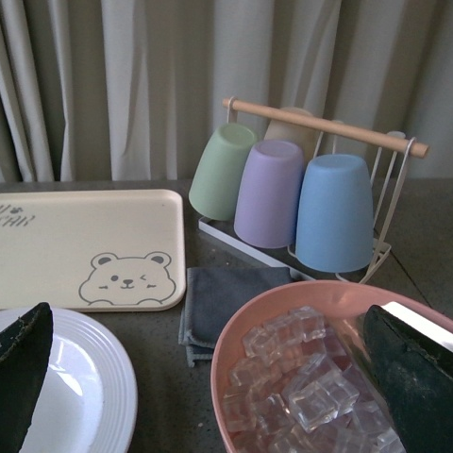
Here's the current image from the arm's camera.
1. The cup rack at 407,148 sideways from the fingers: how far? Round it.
8 inches to the right
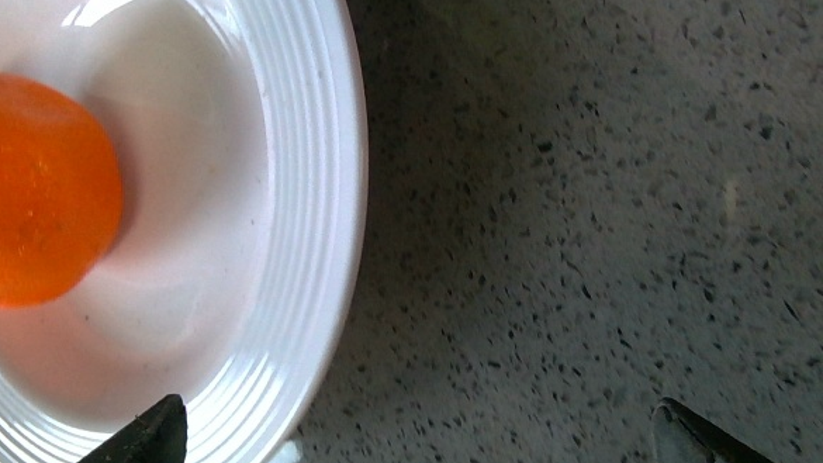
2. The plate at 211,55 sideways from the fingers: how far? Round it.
2 inches to the left
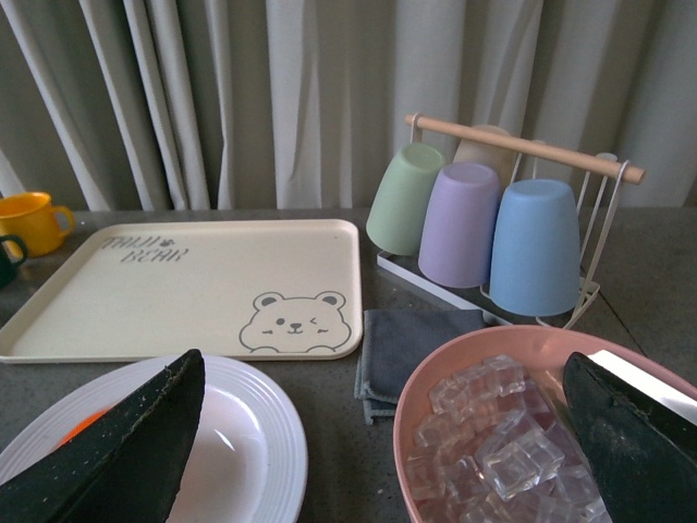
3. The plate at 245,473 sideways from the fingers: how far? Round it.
3 inches to the left
